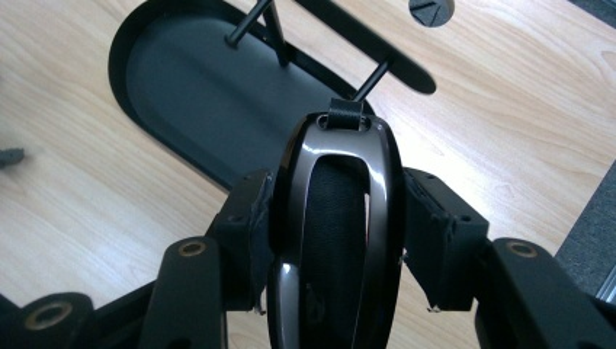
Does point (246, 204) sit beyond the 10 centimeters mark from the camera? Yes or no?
No
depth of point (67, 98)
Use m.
Depth: 0.344 meters.
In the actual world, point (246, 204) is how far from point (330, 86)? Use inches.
I'd say 10.8 inches.
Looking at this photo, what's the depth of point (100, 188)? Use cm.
Maybe 33.8 centimeters.
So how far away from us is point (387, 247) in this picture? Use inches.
I'd estimate 3.3 inches.
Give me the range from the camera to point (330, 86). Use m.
About 0.331 meters from the camera.
